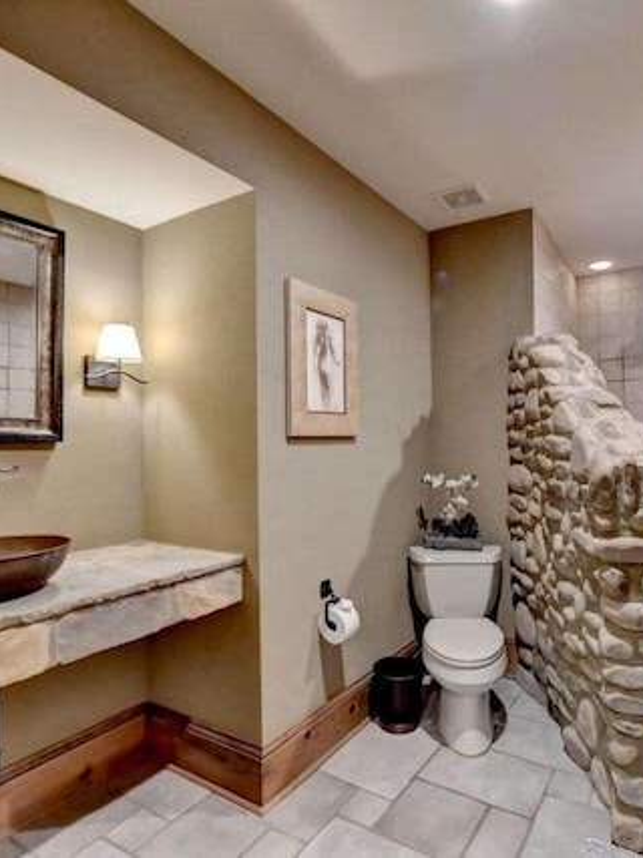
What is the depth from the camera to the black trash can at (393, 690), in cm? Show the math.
Edges: (397, 655), (398, 734)
Real size across the line of sight: about 36.5 cm
Apparent size = sqrt((398 - 397)^2 + (734 - 655)^2) = 79 px
Focal length: about 540 px
Depth = focal length * real size / apparent size = 540 * 36.5 / 79 = 249.5 cm
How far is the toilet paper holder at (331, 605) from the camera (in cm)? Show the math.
Edges: (327, 578), (332, 632)
Real size across the line of sight: about 22.9 cm
Apparent size = sqrt((332 - 327)^2 + (632 - 578)^2) = 54 px
Depth = focal length * real size / apparent size = 540 * 22.9 / 54 = 229.0 cm
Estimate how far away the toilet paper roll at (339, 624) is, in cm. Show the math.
Edges: (338, 597), (338, 645)
Real size across the line of sight: about 19.5 cm
Apparent size = 645 - 597 = 48 px
Depth = focal length * real size / apparent size = 540 * 19.5 / 48 = 219.4 cm
